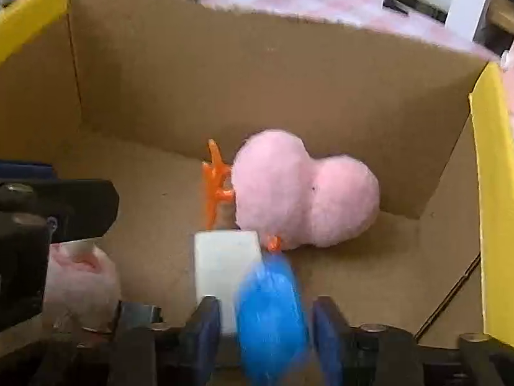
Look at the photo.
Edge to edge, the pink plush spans 47 millimeters.
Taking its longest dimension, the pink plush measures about 75 millimeters.
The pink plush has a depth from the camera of 223 millimeters.
